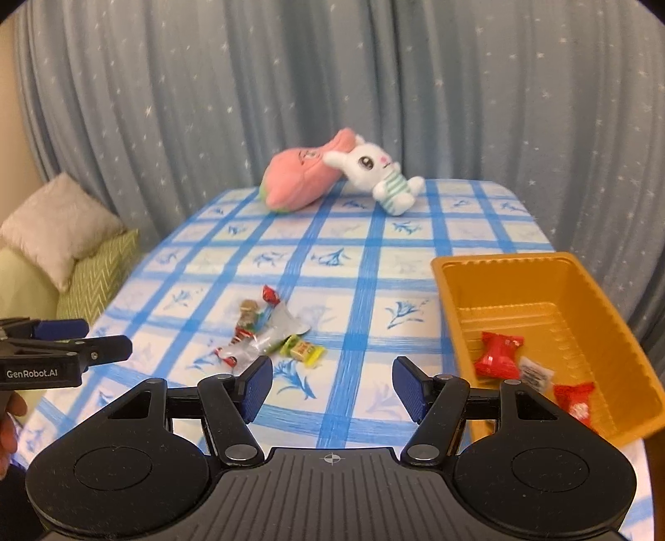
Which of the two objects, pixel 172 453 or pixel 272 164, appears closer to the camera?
pixel 172 453

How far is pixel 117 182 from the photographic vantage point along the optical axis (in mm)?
963

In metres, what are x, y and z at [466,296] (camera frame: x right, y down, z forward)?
(0.169, 0.010, 0.365)

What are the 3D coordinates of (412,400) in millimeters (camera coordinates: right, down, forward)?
(28, 38, 101)

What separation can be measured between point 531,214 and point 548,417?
2.978 feet

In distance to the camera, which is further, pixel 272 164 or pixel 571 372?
pixel 272 164

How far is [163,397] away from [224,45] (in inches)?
35.82

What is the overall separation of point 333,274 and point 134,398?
40.0cm

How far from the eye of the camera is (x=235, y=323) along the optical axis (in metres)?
0.409

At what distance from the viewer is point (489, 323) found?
1.140ft

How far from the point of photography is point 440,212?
582 mm

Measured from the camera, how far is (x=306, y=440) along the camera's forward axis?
0.268 m

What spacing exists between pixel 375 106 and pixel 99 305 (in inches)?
38.64

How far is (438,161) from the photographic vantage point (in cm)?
71.5

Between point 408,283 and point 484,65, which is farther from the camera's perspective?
point 484,65

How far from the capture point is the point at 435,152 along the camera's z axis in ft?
2.324

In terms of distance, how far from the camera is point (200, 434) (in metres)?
0.258
